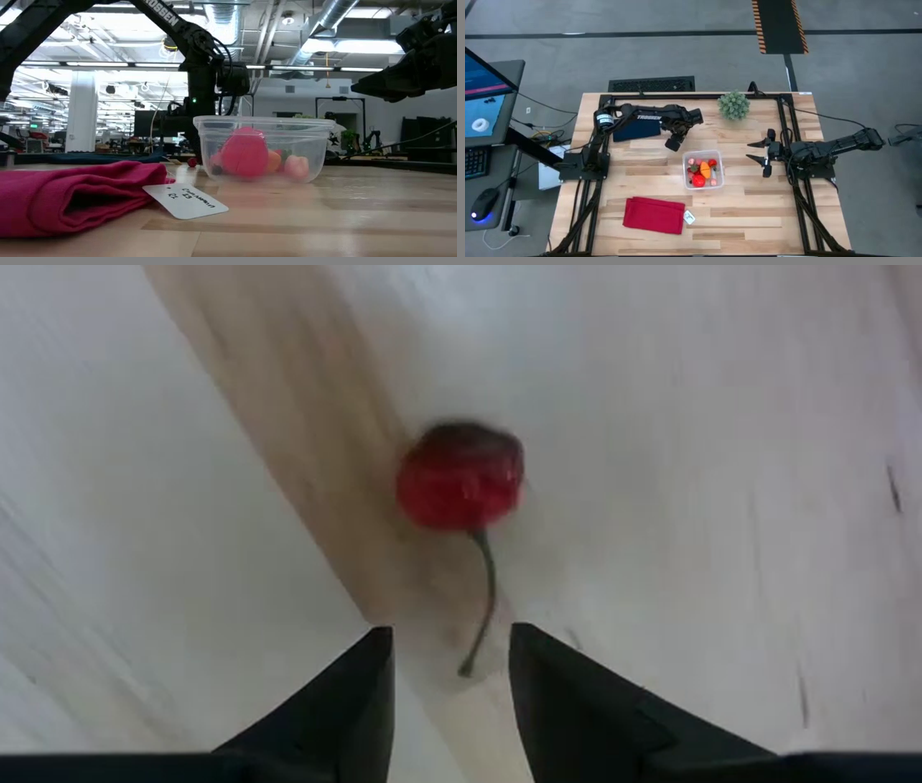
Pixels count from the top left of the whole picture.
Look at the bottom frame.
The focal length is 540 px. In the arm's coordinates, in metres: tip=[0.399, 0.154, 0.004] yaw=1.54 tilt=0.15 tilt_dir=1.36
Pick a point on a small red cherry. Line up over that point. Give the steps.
Small red cherry: at (461, 477)
Where the gripper would land: (440, 627)
Error right in the picture ≈ 0.000 m
Error up in the picture ≈ 0.037 m
Picture right, in the arm's axes = (cos(yaw), sin(yaw)) = (cos(1.54), sin(1.54)) = (0.031, 1.000)
Picture up, in the arm's axes = (-sin(yaw), cos(yaw)) = (-1.000, 0.031)
Move = error right · picture right + error up · picture up = 0.000 · (0.031, 1.000) + 0.037 · (-1.000, 0.031) = (-0.037, 0.001) m
New position = tip + move = (0.399, 0.154) + (-0.037, 0.001) = (0.362, 0.155) m
Distance to move = √((-0.037)² + 0.001²) = 0.037 m
Lined up before moving (within 0.02 m)? 0.037 ≥ 0.02, so no
